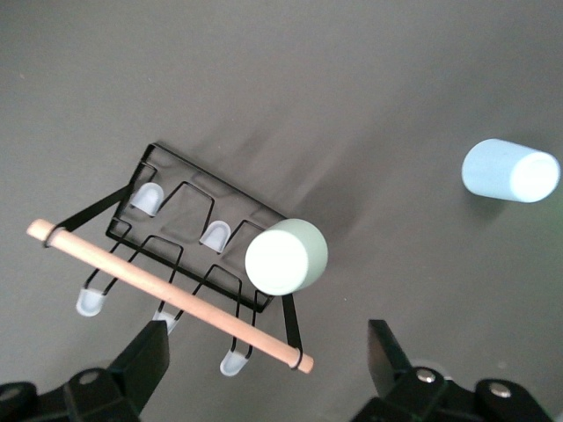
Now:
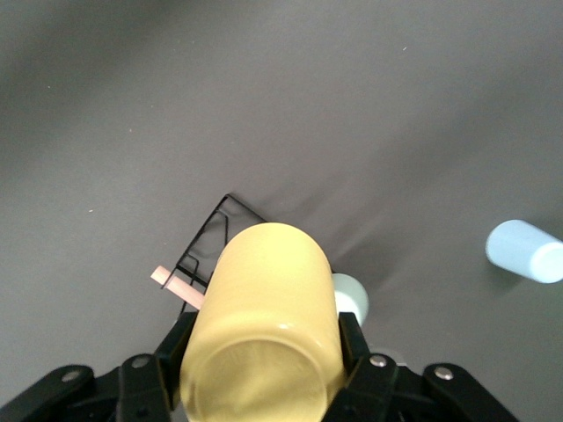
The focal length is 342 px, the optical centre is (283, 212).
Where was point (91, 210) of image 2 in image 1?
out of view
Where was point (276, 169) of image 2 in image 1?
[207, 106]
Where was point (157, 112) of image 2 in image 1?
[50, 50]
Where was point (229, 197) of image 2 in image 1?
[156, 146]
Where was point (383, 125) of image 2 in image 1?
[325, 40]
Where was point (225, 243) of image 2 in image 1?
[161, 202]
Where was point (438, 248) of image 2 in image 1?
[407, 181]
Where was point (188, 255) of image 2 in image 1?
[120, 220]
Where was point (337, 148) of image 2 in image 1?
[275, 73]
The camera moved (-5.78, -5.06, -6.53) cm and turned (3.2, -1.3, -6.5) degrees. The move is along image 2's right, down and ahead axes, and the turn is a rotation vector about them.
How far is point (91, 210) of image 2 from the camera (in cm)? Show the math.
Same point in image 1: out of view, so can't triangulate
Depth by eye ≈ 47.2 cm
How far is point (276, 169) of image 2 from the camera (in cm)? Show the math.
Same point in image 1: (207, 106)
Lens distortion: small
With the camera's turn undone = (207, 106) rotated by (-3.2, 1.3, 6.5) degrees = (227, 120)
Parallax in x = 227 − 276 = -49 px
Pixels from centre = 227 − 283 = -56 px
Depth = (focal length × move right − pixels from centre × move ahead) / parallax = (342 × (-5.78) − (-56) × (-6.53)) / (-49) = (-1976.76 − 365.68) / (-49) = -2342.44 / (-49) = 47.8 cm
